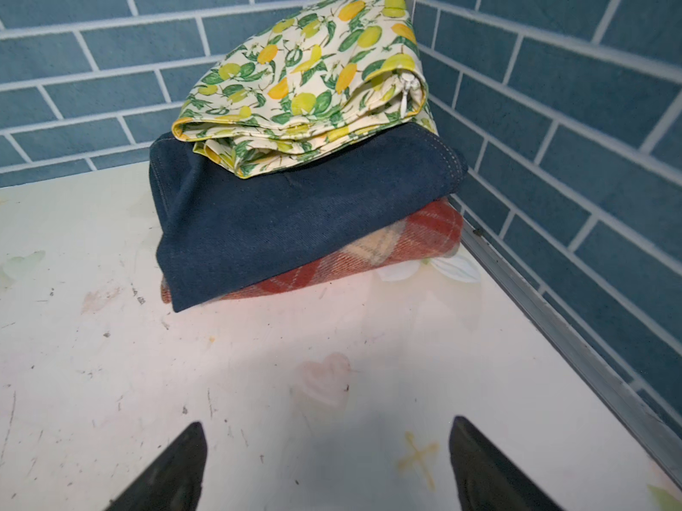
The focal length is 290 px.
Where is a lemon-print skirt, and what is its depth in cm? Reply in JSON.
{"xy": [323, 81], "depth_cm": 24.7}
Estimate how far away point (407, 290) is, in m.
0.237
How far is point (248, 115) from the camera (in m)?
0.235
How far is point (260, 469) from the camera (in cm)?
16.1
